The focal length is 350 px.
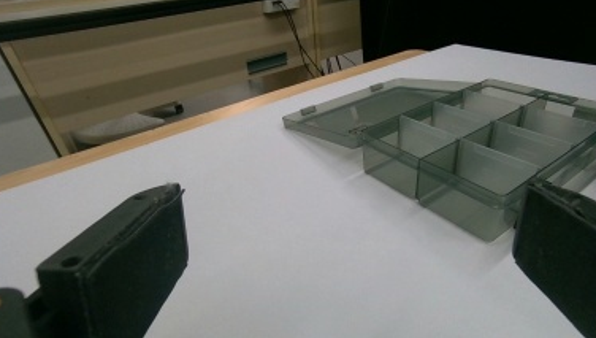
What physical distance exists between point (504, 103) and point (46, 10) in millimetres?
1215

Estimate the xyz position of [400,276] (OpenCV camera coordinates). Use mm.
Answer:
(64, 67, 210)

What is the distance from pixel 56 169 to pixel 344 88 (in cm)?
38.7

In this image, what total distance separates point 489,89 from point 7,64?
4.270ft

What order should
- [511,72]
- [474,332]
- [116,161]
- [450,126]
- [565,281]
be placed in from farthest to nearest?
[511,72], [116,161], [450,126], [474,332], [565,281]

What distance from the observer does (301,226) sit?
0.853 ft

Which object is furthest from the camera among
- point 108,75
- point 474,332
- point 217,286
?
point 108,75

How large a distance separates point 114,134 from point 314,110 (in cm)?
152.7

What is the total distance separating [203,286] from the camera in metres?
0.221

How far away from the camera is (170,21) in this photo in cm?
127.0

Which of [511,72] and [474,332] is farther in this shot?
[511,72]

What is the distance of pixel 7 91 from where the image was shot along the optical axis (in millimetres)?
1087

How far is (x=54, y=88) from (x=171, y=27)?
0.439m

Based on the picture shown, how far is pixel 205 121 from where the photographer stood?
50.6 centimetres

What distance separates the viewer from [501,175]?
24.4 centimetres

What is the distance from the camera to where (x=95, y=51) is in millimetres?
1186

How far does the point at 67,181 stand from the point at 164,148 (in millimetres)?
98

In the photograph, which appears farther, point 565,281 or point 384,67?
point 384,67

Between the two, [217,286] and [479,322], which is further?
[217,286]

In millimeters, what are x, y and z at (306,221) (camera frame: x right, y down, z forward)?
(7, 40, 264)

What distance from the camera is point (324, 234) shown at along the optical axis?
25.1 cm

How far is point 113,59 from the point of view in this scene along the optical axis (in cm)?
122.4

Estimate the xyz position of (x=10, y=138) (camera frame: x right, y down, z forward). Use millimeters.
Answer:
(-921, -96, 1137)
